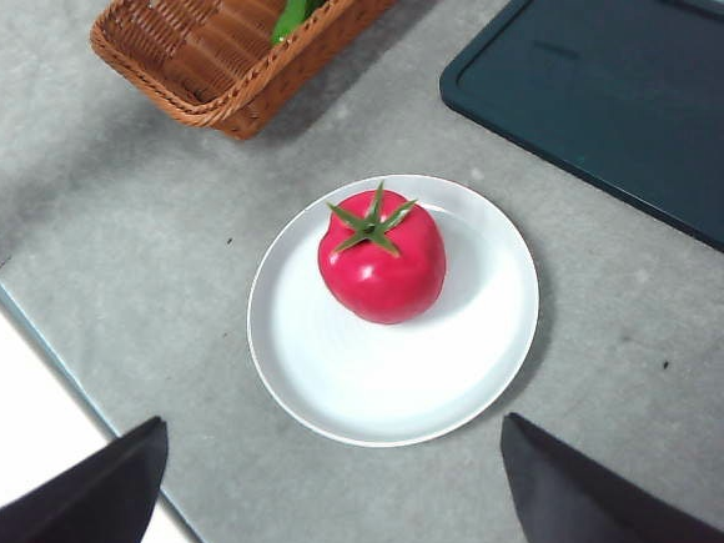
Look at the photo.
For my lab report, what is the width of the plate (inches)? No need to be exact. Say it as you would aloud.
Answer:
seven inches
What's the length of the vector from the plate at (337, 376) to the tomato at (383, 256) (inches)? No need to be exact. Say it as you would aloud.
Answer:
four inches
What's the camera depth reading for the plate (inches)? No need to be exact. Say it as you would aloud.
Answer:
fourteen inches
